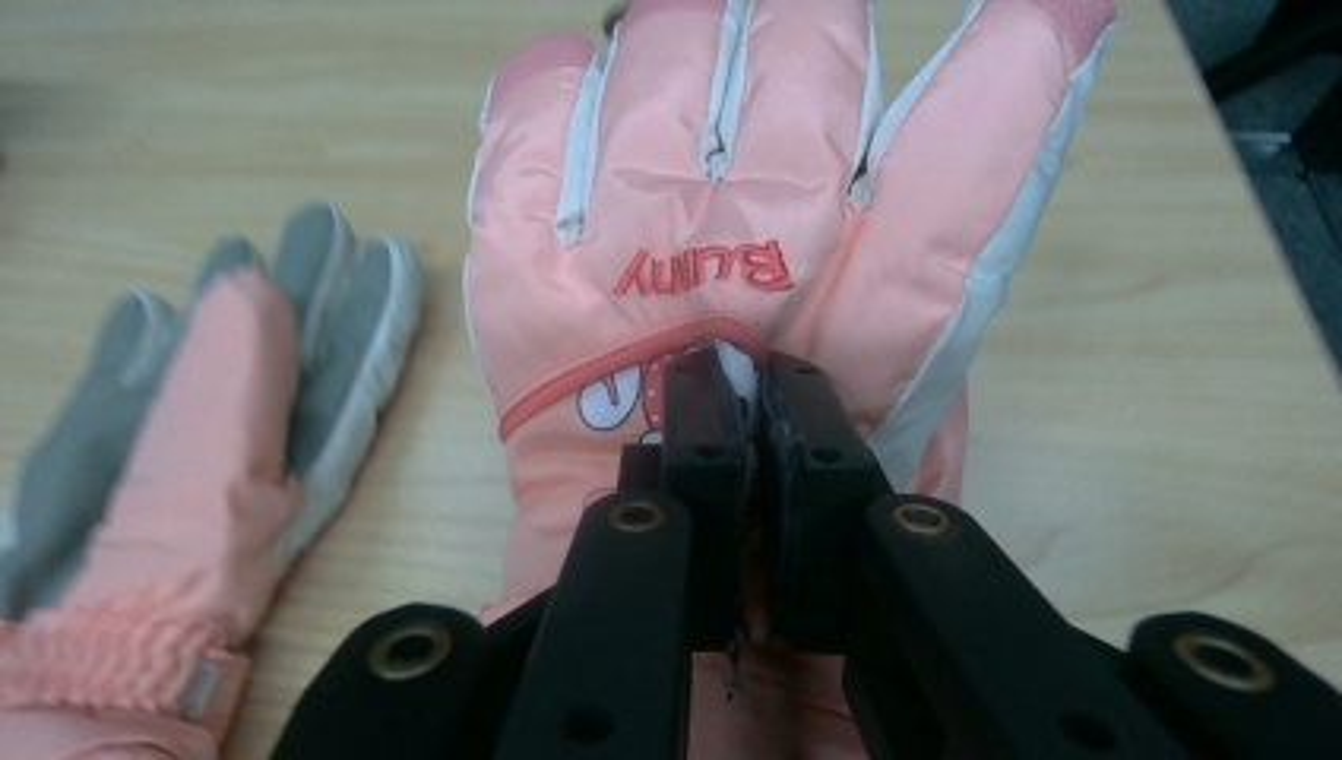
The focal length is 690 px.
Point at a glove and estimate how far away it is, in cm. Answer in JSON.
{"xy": [194, 467], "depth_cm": 18.2}
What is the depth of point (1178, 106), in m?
0.292
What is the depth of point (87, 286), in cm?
28.3
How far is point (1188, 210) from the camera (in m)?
0.260
